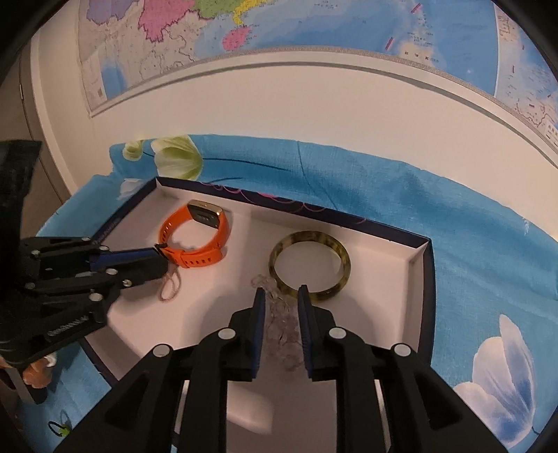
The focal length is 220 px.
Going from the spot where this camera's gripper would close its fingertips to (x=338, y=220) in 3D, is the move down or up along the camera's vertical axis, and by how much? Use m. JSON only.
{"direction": "up", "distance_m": 0.053}

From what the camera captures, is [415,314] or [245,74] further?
[245,74]

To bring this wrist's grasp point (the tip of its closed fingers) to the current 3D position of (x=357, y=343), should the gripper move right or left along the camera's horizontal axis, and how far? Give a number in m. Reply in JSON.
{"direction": "right", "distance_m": 0.028}

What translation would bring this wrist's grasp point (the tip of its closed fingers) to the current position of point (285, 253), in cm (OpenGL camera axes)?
(0.3, 2.7, -4.1)

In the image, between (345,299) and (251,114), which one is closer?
(345,299)

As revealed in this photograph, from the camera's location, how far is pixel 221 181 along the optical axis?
27.6 centimetres

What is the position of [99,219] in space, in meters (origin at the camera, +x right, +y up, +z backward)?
(-0.262, 0.031, -0.227)

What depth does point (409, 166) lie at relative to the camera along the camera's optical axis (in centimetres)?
18.5

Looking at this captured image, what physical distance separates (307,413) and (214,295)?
0.343 ft

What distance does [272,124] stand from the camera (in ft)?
0.735

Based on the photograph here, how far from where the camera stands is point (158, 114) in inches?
10.46

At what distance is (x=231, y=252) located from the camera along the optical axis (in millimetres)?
176

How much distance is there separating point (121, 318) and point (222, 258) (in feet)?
0.349

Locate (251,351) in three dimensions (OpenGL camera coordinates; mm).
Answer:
(-11, -41, -71)

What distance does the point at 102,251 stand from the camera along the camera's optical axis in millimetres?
117

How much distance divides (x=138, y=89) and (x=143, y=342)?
38.1cm

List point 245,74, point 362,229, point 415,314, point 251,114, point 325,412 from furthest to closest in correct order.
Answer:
point 251,114 → point 245,74 → point 362,229 → point 415,314 → point 325,412

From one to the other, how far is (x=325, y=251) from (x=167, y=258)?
0.438ft

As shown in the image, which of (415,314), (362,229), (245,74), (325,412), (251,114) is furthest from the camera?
(251,114)

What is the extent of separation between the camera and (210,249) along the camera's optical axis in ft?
0.529

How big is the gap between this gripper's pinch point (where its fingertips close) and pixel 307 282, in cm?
3.0

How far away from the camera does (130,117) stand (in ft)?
0.946

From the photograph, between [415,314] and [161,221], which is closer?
[415,314]

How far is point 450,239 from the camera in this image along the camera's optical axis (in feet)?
0.574

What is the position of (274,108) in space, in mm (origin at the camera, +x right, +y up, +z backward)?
(-6, 150, -208)

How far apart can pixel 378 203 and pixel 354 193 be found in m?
0.029

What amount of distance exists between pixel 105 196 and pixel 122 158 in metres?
0.135
